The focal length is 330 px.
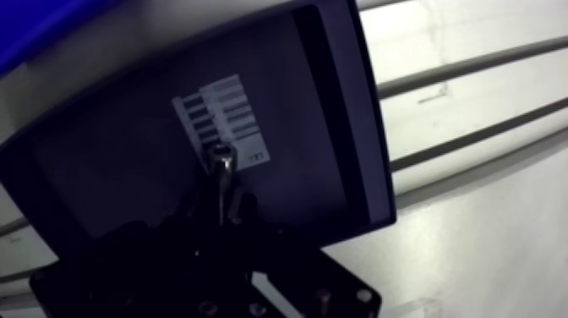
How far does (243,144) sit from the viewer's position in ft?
0.550

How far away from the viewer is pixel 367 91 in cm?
13.5

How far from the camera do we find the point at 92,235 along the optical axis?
19.4 cm

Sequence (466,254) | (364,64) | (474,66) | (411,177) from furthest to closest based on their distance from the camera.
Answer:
1. (466,254)
2. (411,177)
3. (474,66)
4. (364,64)

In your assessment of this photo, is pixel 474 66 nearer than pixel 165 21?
No

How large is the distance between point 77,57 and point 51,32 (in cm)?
3.1

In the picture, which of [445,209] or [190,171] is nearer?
[190,171]

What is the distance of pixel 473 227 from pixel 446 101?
4.15 inches

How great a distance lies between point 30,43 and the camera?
0.104m

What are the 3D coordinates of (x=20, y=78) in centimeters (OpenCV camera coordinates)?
(-15.3, -5.3, 13.9)

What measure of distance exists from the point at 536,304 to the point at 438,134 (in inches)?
13.83

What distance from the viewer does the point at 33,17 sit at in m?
0.106

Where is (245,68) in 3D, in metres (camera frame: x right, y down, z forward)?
(-0.017, -0.047, 0.147)

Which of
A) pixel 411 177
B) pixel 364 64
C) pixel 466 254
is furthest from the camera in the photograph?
pixel 466 254

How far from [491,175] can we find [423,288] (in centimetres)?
11.3

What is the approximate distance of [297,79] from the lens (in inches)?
5.99

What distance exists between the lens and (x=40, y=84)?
0.143 meters

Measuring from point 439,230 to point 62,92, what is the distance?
259 millimetres

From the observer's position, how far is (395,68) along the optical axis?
15.9 centimetres

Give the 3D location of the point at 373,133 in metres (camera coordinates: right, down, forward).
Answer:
(0.043, -0.016, 0.146)

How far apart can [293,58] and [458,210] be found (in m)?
0.153

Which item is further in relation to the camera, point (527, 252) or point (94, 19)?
point (527, 252)

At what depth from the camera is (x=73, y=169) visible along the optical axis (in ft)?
0.547
